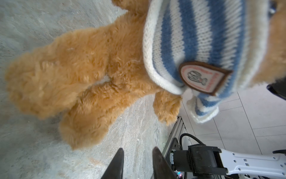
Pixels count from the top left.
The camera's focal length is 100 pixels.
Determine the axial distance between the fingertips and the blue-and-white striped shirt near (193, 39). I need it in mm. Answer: 14
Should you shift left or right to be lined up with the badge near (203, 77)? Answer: right
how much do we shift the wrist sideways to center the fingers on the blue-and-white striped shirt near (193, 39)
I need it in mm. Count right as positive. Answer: 38
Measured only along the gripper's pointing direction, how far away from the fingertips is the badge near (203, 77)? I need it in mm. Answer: 9
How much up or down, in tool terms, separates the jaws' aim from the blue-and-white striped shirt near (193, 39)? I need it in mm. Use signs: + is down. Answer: -89
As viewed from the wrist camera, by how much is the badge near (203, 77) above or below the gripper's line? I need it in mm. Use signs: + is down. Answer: -65
